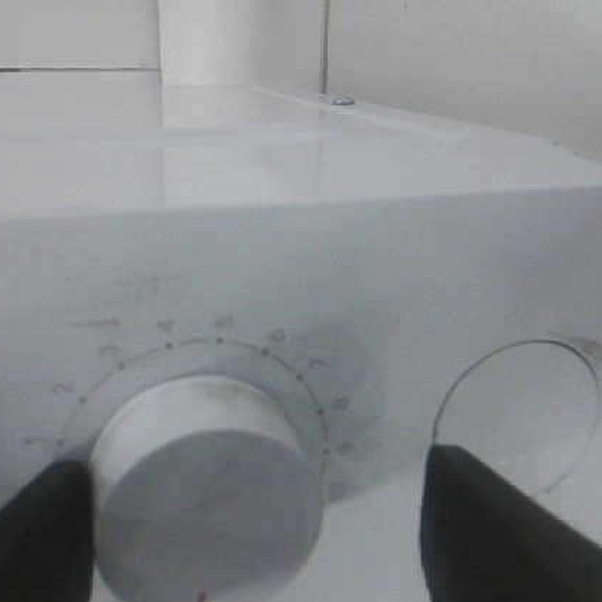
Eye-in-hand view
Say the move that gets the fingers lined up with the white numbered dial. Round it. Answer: Left 0.01 metres, up 0.01 metres
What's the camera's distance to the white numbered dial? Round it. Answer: 0.11 metres
